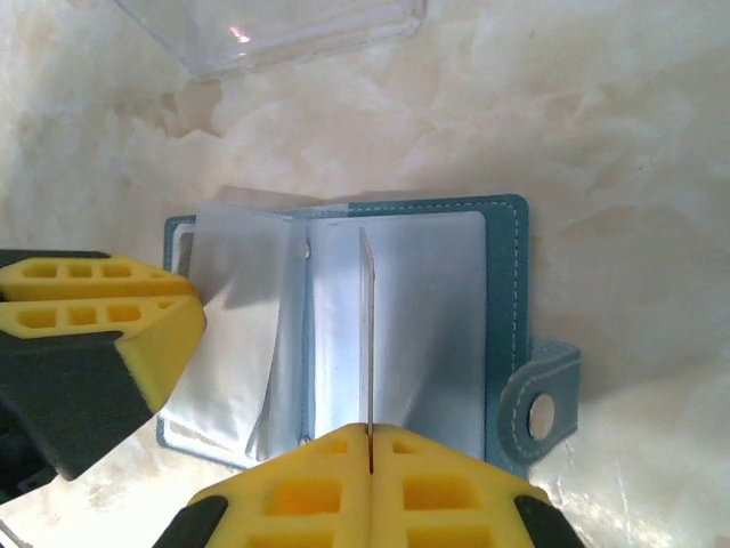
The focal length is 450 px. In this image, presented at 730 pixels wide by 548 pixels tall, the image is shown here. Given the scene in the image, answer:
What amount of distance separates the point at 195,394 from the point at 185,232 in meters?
0.069

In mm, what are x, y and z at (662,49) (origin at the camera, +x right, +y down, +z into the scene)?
(76, -58, 113)

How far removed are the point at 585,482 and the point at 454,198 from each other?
0.298 ft

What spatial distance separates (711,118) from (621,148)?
0.020 metres

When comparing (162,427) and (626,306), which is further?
(162,427)

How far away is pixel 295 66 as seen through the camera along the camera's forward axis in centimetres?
16.9

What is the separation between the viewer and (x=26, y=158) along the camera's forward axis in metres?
0.268

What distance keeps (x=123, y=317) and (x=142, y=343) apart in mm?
19

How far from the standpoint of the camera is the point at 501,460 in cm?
13.1

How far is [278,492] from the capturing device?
0.228 ft

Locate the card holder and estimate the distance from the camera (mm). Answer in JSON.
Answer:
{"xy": [505, 284], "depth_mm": 129}

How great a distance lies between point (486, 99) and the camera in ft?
0.444

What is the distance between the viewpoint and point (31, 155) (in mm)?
266

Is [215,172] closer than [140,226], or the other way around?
[215,172]

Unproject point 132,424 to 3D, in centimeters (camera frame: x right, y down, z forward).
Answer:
(-7.9, 5.0, 15.2)

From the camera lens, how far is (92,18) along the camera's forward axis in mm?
231

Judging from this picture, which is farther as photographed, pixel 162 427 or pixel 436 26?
pixel 162 427

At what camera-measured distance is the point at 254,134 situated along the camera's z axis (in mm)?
180
